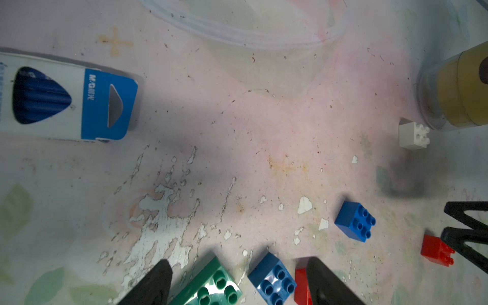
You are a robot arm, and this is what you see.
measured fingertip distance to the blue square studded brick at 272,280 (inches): 3.1
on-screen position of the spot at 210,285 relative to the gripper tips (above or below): below
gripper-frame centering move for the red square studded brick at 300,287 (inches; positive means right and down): (2.5, 3.8)
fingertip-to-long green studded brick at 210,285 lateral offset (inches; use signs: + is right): -0.9
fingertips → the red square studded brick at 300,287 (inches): 4.8
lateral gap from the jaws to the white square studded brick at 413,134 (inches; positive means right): 10.1
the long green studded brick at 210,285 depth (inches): 5.4
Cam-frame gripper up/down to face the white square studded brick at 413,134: up
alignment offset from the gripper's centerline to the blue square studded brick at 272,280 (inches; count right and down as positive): (1.2, 2.7)
